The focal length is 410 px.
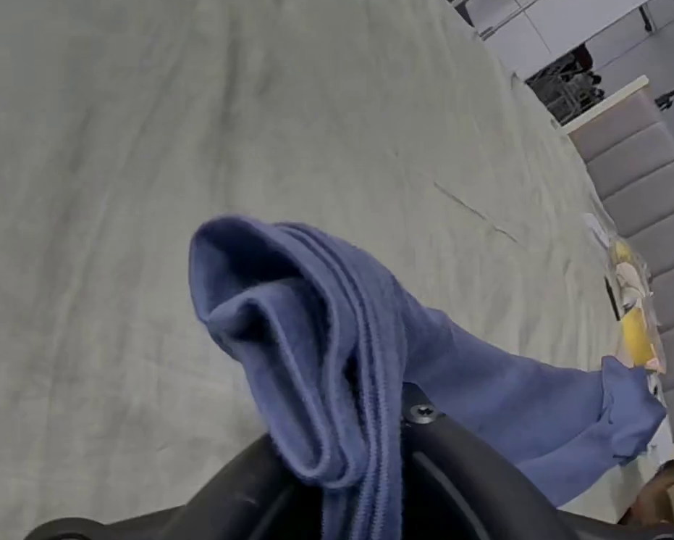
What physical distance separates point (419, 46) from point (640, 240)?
97.4 cm

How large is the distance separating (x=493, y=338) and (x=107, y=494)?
305mm

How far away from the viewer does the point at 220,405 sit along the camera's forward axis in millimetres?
161

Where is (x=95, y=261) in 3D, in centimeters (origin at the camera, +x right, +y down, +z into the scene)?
(-9.4, -0.1, 14.4)

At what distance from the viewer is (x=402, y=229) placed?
0.303 meters

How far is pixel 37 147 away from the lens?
0.137 m

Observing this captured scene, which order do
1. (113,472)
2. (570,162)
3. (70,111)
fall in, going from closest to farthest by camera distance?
(113,472)
(70,111)
(570,162)

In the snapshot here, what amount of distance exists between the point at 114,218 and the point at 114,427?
3.22 inches

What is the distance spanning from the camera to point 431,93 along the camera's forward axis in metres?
0.465

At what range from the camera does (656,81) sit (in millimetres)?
6136

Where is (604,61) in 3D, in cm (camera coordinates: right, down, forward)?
(610.3, -457.2, 719.6)

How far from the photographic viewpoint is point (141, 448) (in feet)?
0.436

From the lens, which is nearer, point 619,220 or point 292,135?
point 292,135

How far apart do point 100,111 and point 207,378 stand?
0.128m

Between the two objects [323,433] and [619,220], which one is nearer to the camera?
[323,433]

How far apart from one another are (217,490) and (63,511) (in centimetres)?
8.7

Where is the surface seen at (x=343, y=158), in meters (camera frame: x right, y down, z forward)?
(0.004, -0.078, 0.283)

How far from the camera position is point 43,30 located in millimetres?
147

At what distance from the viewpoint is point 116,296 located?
0.147m

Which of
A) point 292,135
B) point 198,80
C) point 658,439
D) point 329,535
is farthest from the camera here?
point 658,439

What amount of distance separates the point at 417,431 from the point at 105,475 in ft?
0.359

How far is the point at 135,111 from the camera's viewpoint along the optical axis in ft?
0.579

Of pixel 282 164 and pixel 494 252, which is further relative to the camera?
pixel 494 252
